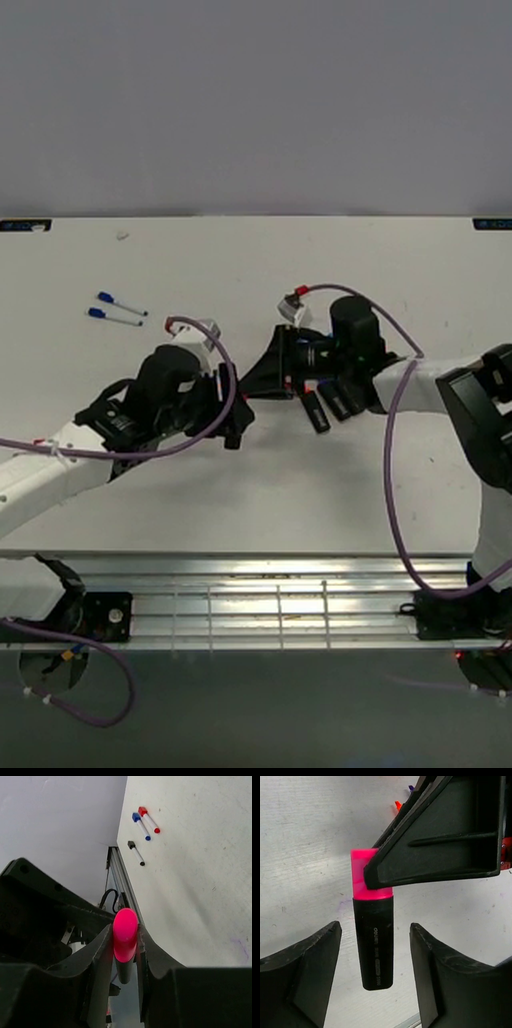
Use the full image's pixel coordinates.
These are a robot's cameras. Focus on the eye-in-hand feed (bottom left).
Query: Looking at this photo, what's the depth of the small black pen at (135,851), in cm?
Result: 47.0 cm
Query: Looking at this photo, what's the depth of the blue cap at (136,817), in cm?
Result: 44.7 cm
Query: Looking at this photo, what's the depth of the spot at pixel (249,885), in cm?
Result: 18.1 cm
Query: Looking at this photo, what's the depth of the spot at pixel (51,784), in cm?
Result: 56.5 cm
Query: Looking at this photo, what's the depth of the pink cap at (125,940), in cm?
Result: 12.8 cm
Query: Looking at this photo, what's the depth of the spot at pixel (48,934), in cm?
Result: 20.4 cm
